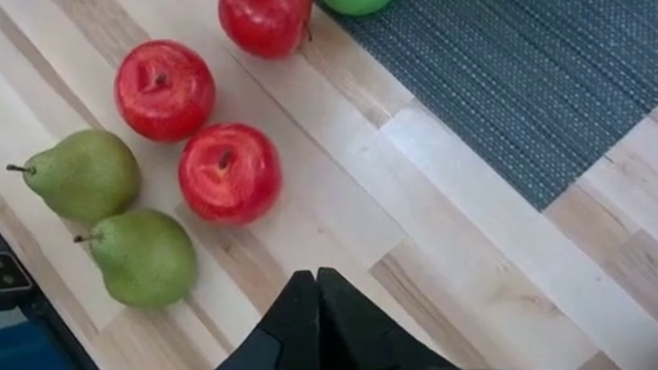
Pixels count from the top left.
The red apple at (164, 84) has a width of 3.0in.
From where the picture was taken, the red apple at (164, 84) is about 13.6in away.
